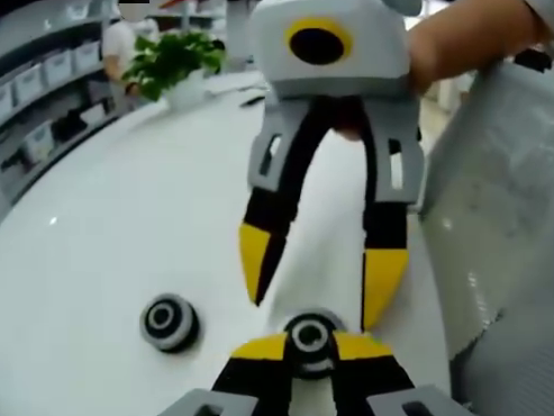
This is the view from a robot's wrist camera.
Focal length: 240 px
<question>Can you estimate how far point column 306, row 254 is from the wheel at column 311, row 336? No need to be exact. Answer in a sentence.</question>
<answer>The distance is about 8 cm.</answer>
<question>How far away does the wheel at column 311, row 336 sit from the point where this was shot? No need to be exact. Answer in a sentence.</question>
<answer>The depth is 12 cm.</answer>
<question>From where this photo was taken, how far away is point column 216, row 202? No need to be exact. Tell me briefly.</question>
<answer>Somewhere near 26 cm.</answer>
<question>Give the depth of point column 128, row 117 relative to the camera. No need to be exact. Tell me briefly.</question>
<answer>97 cm.</answer>
